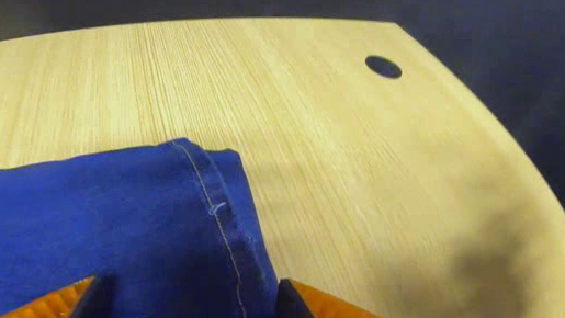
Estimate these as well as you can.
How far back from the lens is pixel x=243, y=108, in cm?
31.4 centimetres, roughly.
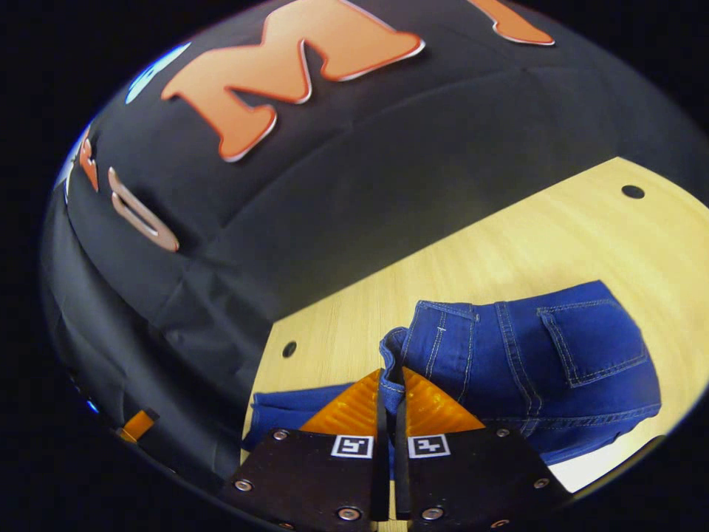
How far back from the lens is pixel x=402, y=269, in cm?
49.4 centimetres, roughly.
